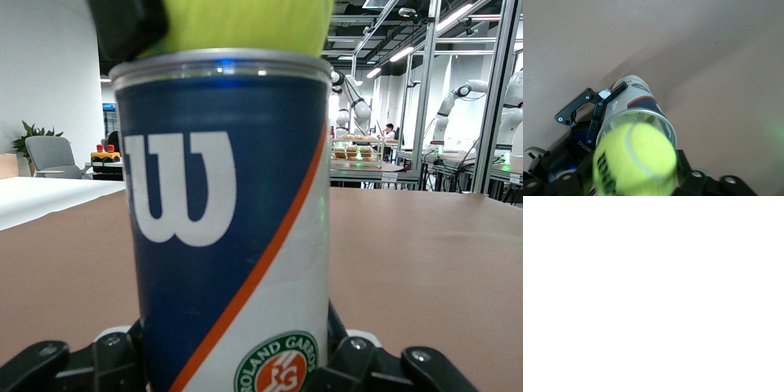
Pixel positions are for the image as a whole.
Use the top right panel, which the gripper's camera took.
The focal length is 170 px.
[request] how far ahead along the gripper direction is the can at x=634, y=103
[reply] 0.9 in
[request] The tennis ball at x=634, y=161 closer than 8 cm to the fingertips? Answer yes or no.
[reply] yes
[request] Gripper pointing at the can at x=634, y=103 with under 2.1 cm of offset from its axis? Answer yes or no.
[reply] no
